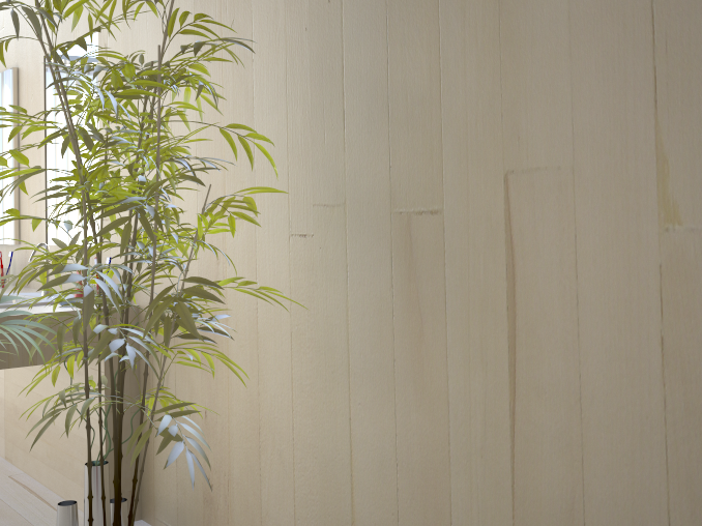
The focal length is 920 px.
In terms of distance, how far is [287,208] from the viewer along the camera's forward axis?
2542 mm

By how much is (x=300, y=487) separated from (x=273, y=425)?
0.20 metres

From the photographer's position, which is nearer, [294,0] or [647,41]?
[647,41]

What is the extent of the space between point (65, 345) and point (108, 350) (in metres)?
0.39

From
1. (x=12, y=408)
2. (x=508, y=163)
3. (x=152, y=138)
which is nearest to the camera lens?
(x=508, y=163)

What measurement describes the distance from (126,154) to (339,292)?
2.17 feet

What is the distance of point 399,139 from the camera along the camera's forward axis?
7.03 ft

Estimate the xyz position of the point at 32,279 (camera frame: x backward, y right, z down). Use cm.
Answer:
(-198, -69, 3)

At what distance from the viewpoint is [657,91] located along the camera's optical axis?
5.18ft

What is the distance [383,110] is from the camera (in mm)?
2183

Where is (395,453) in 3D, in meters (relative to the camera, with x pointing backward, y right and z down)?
(-2.21, 0.10, 0.45)

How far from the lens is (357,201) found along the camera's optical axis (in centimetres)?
228

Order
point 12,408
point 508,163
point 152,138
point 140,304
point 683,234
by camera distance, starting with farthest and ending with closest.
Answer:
point 12,408, point 140,304, point 152,138, point 508,163, point 683,234

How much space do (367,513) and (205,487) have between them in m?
0.86

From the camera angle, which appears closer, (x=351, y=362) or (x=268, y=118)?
(x=351, y=362)

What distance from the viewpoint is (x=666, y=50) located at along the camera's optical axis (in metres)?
1.56

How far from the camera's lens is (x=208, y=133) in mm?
2891

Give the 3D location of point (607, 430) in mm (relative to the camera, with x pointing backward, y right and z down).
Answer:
(-1714, 470, 305)

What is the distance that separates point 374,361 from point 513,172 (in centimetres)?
64

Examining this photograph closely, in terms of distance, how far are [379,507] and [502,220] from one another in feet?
2.67

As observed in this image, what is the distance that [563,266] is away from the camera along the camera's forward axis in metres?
1.77

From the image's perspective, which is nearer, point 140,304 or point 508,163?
point 508,163

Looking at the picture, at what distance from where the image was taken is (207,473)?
9.78 feet
